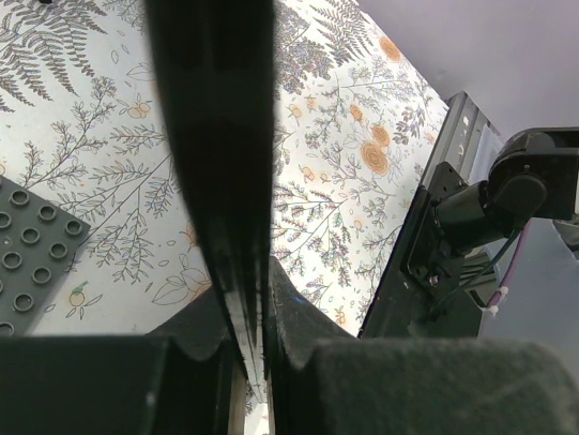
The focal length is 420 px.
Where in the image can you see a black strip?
[214,113]

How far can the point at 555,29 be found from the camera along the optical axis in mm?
565

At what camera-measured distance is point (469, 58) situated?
63.0 cm

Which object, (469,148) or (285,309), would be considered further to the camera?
(469,148)

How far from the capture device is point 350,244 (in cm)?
38.3

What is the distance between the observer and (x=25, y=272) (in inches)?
8.30

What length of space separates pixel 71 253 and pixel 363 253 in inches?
9.82

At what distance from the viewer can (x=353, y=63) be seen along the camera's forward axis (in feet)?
1.687

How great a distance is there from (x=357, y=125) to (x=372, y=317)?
212 mm

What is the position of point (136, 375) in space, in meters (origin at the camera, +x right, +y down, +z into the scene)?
(-0.013, 0.014, 0.036)

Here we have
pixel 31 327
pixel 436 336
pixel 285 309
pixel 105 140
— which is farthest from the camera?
pixel 436 336

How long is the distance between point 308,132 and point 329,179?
0.051m

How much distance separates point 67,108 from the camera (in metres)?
0.268

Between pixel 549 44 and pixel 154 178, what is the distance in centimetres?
56.8

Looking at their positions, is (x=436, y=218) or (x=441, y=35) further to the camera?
(x=441, y=35)

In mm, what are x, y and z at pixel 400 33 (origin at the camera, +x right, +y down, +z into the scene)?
(167, -276, 638)

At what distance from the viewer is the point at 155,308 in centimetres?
25.4

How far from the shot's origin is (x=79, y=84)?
0.280 meters
